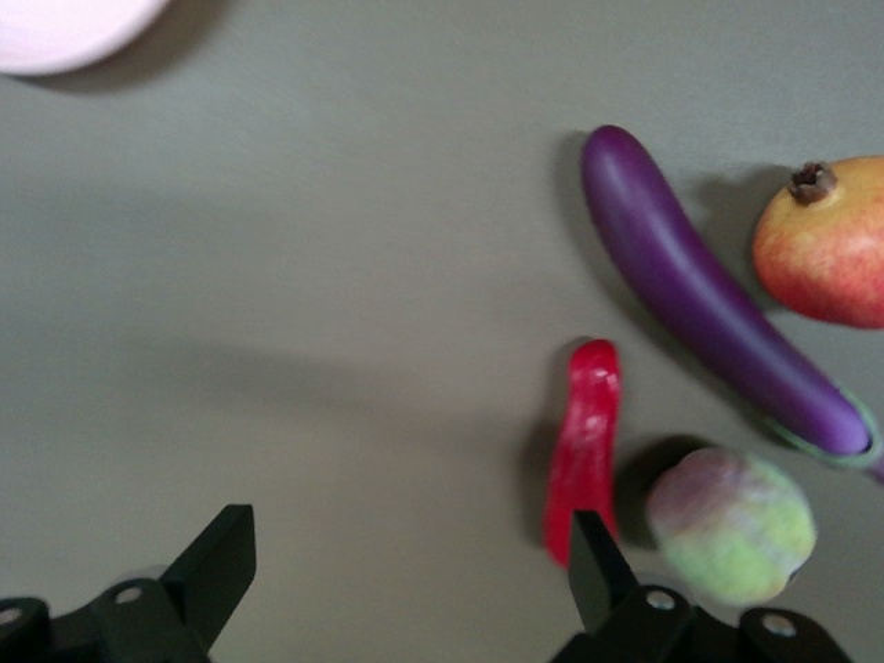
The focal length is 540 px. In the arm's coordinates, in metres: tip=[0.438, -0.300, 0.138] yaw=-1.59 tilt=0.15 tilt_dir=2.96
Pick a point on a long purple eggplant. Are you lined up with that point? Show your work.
Long purple eggplant: at (655, 247)
Going straight down, the gripper lands at: (434, 385)
Gap right in the image ≈ 0.107 m
Gap up in the image ≈ 0.080 m
Image right, in the arm's axes = (cos(yaw), sin(yaw)) = (cos(-1.59), sin(-1.59)) = (-0.019, -1.000)
Image up, in the arm's axes = (-sin(yaw), cos(yaw)) = (1.000, -0.019)
Move = gap right × image right + gap up × image up = 0.107 × (-0.019, -1.000) + 0.080 × (1.000, -0.019) = (0.078, -0.109) m
Goal = tip + move = (0.438, -0.300) + (0.078, -0.109) = (0.516, -0.409) m
Distance to move = √(0.078² + (-0.109)²) = 0.134 m
Lined up (within 0.02 m)? 0.134 ≥ 0.02, so no
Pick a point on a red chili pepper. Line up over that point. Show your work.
Red chili pepper: at (582, 475)
Going straight down, the gripper lands at: (434, 385)
Gap right in the image ≈ 0.080 m
Gap up in the image ≈ -0.041 m
Image right, in the arm's axes = (cos(yaw), sin(yaw)) = (cos(-1.59), sin(-1.59)) = (-0.019, -1.000)
Image up, in the arm's axes = (-sin(yaw), cos(yaw)) = (1.000, -0.019)
Move = gap right × image right + gap up × image up = 0.080 × (-0.019, -1.000) + (-0.041) × (1.000, -0.019) = (-0.043, -0.079) m
Goal = tip + move = (0.438, -0.300) + (-0.043, -0.079) = (0.395, -0.379) m
Distance to move = √((-0.043)² + (-0.079)²) = 0.090 m
Lined up before moving (within 0.02 m)? 0.090 ≥ 0.02, so no
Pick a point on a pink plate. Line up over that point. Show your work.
Pink plate: at (47, 35)
Going straight down, the gripper lands at: (434, 385)
Gap right in the image ≈ -0.180 m
Gap up in the image ≈ 0.183 m
Image right, in the arm's axes = (cos(yaw), sin(yaw)) = (cos(-1.59), sin(-1.59)) = (-0.019, -1.000)
Image up, in the arm's axes = (-sin(yaw), cos(yaw)) = (1.000, -0.019)
Move = gap right × image right + gap up × image up = -0.180 × (-0.019, -1.000) + 0.183 × (1.000, -0.019) = (0.186, 0.177) m
Goal = tip + move = (0.438, -0.300) + (0.186, 0.177) = (0.624, -0.123) m
Distance to move = √(0.186² + 0.177²) = 0.257 m
Lined up before moving (within 0.02 m)? 0.257 ≥ 0.02, so no
